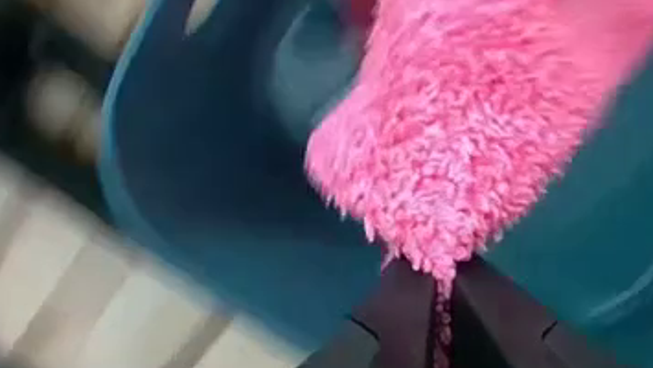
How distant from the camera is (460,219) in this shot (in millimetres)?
94

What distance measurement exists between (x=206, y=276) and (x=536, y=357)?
0.476 ft

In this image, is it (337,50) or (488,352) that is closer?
(488,352)

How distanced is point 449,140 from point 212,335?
0.271 metres

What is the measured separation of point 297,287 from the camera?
0.696 ft

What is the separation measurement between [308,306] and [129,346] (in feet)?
0.576

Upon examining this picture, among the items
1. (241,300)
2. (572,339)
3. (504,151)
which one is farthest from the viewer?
(241,300)

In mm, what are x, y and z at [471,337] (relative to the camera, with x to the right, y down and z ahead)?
(19, 20, 76)

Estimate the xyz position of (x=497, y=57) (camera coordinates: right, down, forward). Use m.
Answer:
(0.030, -0.022, 0.100)

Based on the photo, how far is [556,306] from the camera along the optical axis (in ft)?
1.010

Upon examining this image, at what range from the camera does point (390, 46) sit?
4.08 inches

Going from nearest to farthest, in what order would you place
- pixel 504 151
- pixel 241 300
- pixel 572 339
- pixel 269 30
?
1. pixel 572 339
2. pixel 504 151
3. pixel 241 300
4. pixel 269 30

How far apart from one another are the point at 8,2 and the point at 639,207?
1.036 feet

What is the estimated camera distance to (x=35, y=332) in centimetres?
34.5

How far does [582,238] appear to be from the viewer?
299mm

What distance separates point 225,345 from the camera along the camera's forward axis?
0.341 m

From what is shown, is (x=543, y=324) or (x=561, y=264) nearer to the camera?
(x=543, y=324)

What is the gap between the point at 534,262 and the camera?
0.305m

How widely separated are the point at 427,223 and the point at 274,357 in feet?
0.874

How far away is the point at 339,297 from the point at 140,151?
0.088 m

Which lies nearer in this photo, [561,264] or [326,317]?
[326,317]

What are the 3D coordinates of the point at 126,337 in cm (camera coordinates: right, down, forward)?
(-11.0, 8.5, 34.3)

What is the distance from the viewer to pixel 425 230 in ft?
0.311
